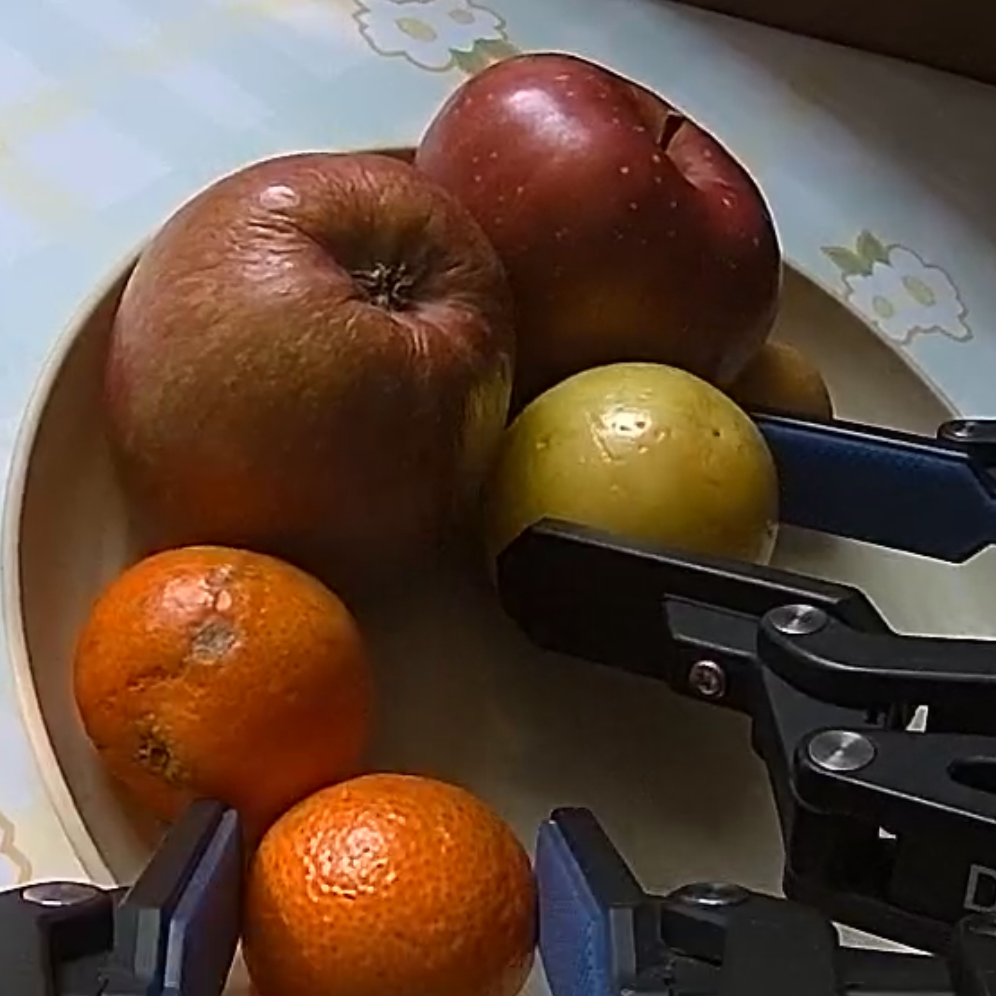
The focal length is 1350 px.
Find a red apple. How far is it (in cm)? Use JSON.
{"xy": [311, 359], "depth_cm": 17.1}
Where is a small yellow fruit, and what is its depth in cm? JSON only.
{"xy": [620, 447], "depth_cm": 19.4}
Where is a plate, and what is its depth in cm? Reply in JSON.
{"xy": [541, 731], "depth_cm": 21.5}
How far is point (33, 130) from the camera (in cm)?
25.8
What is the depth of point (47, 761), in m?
0.160
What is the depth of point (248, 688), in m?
0.164
